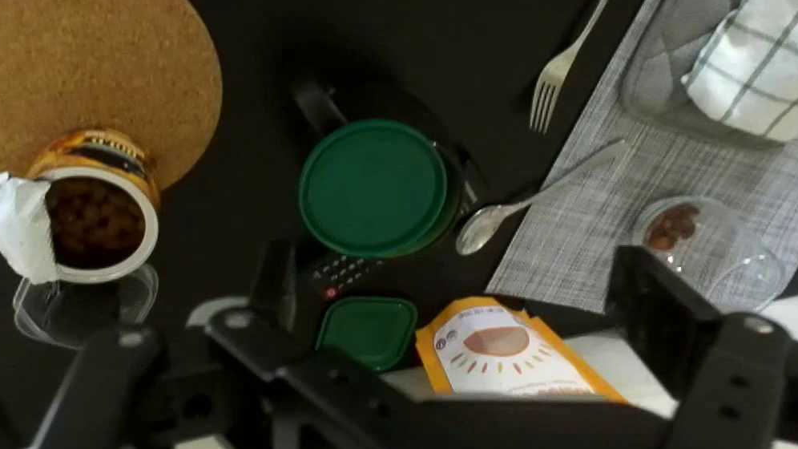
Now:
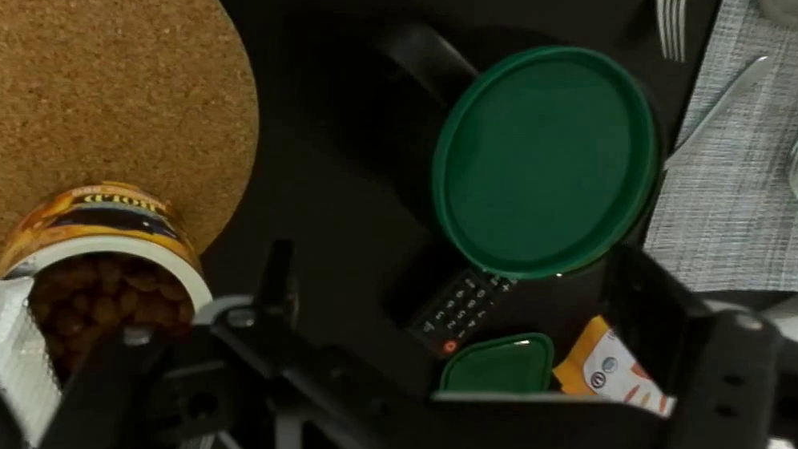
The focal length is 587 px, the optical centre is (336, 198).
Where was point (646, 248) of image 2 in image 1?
[504, 259]
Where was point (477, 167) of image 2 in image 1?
[328, 183]
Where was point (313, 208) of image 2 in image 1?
[250, 175]
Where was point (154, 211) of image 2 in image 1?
[134, 157]
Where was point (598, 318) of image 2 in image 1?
[465, 300]
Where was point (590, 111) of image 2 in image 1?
[406, 164]
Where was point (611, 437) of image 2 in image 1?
on the gripper
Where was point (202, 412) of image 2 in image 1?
on the gripper
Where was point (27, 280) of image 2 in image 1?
[46, 184]
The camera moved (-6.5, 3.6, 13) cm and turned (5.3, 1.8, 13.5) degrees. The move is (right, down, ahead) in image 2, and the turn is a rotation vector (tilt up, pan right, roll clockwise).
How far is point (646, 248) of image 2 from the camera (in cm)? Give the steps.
Same point in image 1: (504, 259)
Lens distortion: small
Corrected for the turn = (504, 259) rotated by (-5.3, -1.8, -13.5) degrees = (502, 274)
Shift in x = 502 - 646 = -144 px
Pixels from centre = 502 - 336 = 166 px
Depth = (focal length * move right - pixels from centre * move ahead) / shift = (587 * (-6.5) - 166 * 13) / (-144) = (-3815.5 - 2158) / (-144) = -5973.5 / (-144) = 41.5 cm
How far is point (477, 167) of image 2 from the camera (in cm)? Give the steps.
Same point in image 1: (328, 183)
Lens distortion: small
Corrected for the turn = (328, 183) rotated by (-5.3, -1.8, -13.5) degrees = (313, 241)
Shift in x = 313 - 477 = -164 px
Pixels from centre = 313 - 336 = -23 px
Depth = (focal length * move right - pixels from centre * move ahead) / shift = (587 * (-6.5) - (-23) * 13) / (-164) = (-3815.5 - (-299)) / (-164) = -3516.5 / (-164) = 21.4 cm
